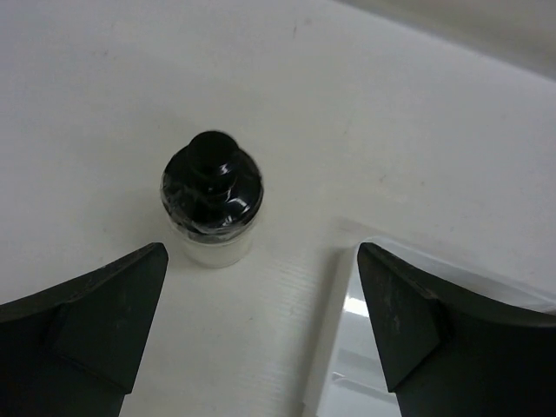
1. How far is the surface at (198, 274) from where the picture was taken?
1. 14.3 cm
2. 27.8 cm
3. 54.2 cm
2
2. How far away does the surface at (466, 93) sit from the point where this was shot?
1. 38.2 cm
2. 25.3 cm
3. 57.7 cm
1
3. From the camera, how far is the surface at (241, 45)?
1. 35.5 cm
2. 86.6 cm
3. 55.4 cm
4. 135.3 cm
1
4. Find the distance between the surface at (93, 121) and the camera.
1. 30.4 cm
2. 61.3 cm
1
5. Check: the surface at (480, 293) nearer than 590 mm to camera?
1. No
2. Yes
2
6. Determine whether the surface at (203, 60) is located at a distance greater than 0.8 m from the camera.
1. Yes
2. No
2
